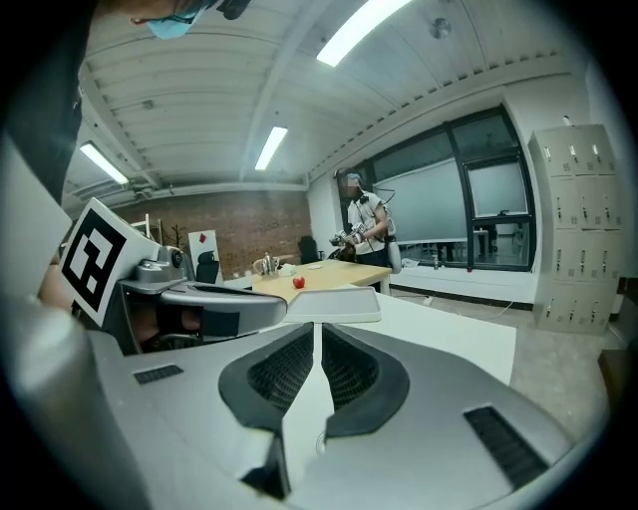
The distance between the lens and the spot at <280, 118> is 1.71 m.
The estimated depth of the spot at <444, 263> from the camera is 1.93 m.
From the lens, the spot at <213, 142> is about 1.84 m away.
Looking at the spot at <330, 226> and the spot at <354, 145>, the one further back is the spot at <330, 226>.
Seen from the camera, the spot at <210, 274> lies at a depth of 1.58 m.
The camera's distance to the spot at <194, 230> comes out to 2.81 m.
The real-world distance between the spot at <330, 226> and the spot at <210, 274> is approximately 2.75 m.
